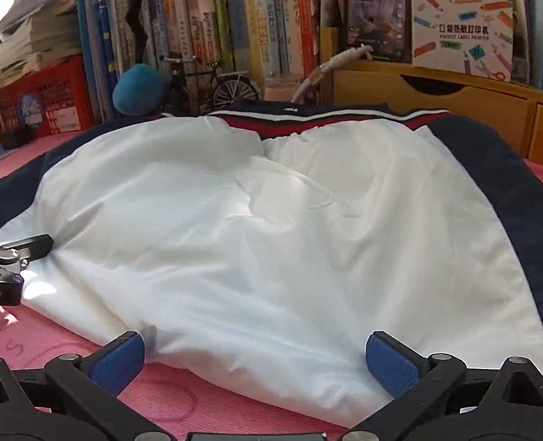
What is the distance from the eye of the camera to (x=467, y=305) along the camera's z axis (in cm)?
16.9

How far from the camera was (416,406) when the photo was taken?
0.064m

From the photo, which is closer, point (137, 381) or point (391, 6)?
point (137, 381)

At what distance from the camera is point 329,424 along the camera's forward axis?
13.0 centimetres

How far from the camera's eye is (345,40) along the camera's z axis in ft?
1.270

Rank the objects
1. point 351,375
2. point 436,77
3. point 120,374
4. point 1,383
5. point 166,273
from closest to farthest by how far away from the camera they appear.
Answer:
point 1,383
point 120,374
point 351,375
point 166,273
point 436,77

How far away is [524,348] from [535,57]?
1.189ft

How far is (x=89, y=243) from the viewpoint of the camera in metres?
0.211

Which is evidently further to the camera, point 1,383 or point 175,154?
point 175,154

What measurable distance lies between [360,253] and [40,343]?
18.7cm

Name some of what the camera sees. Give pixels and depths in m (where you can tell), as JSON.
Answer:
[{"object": "books", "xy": [241, 26], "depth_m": 0.420}, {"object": "phone", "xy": [377, 3], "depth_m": 0.355}, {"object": "pink bench", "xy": [14, 353], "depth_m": 0.146}, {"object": "blue plush", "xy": [139, 90], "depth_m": 0.454}, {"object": "red crate", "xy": [42, 102]}, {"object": "toy bicycle", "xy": [213, 83], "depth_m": 0.454}]

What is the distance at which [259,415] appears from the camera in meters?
0.135

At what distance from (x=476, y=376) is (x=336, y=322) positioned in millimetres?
92

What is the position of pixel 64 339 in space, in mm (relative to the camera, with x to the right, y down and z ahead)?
(-112, 62, 161)

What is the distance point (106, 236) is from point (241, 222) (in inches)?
3.45

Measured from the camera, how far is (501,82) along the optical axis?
1.064 feet

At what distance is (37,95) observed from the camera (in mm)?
512

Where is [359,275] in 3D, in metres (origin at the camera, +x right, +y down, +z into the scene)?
(0.048, 0.030, 0.190)
